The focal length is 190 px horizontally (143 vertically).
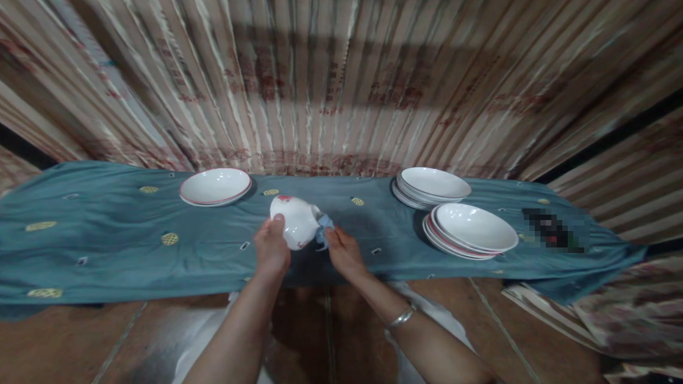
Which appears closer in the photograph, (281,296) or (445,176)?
(445,176)

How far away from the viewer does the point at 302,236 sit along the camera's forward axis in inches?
13.68

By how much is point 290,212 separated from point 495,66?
106.7 centimetres

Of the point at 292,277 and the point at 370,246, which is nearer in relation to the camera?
the point at 370,246

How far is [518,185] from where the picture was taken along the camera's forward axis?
73.7cm

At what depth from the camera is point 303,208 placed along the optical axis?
360 mm

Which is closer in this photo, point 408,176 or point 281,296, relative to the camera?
point 408,176

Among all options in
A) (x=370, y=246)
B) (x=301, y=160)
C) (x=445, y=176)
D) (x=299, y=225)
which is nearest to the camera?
(x=299, y=225)

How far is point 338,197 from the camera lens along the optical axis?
1.822 feet

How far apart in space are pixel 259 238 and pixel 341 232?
0.142 meters

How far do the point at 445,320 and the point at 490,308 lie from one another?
704 millimetres

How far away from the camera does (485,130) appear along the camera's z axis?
40.73 inches

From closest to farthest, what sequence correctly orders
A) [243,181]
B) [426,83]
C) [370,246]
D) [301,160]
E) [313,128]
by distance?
1. [370,246]
2. [243,181]
3. [426,83]
4. [313,128]
5. [301,160]

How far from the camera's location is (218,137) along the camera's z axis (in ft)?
3.147

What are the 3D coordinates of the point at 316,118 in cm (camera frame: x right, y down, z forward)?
(-12.1, -46.2, 91.9)

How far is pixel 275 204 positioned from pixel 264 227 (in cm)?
6.0

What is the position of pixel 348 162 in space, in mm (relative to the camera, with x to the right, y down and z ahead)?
(36, -226, 1137)

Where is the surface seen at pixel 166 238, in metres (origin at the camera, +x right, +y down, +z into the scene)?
(-0.368, 0.131, 0.388)

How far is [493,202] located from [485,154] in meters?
0.635

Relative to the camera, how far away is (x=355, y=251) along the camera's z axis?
33.0 centimetres

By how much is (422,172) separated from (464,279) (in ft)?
2.414

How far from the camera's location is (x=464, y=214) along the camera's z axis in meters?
0.437

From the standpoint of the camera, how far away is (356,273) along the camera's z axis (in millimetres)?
305
